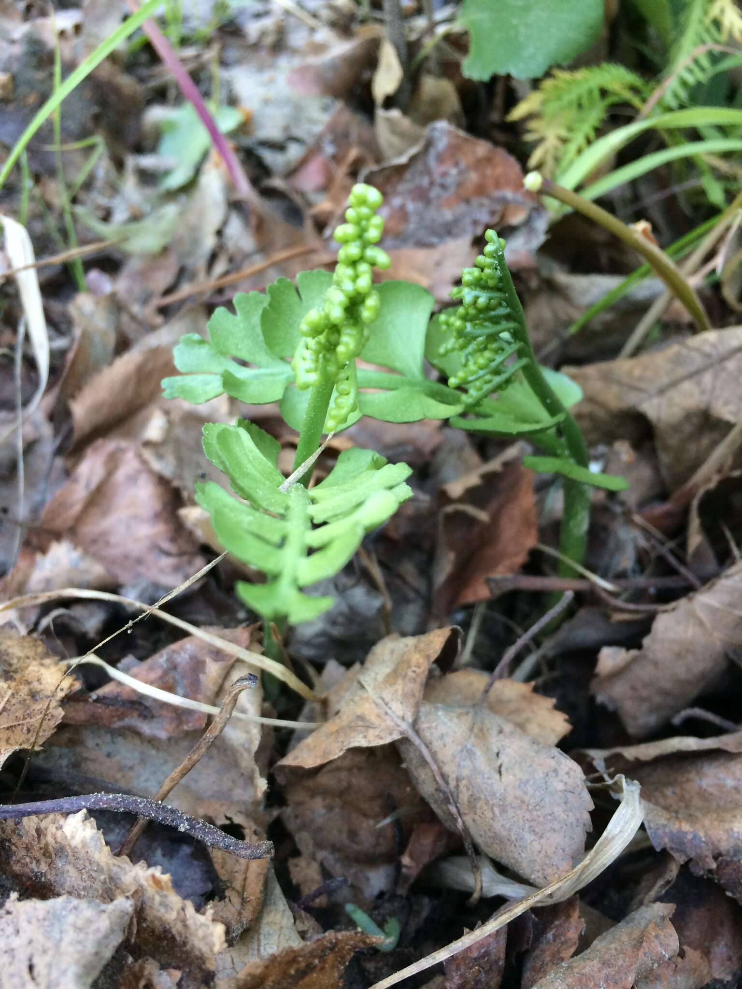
As the crow flies, the dried white grass blade seen at 184,700 to the green sporangia cluster seen at 345,306 is 0.05 metres.
The estimated depth of the pale dry leaf fragment seen at 504,788 from the camera is 0.11 metres.
The image puts the point at 312,784 at a depth of 0.12 metres.
The z-distance from the camera to the point at 671,545 is 0.15 metres.
Compared with the green sporangia cluster seen at 345,306, the dried white grass blade seen at 184,700 is farther from the lens by 0.02 metres.
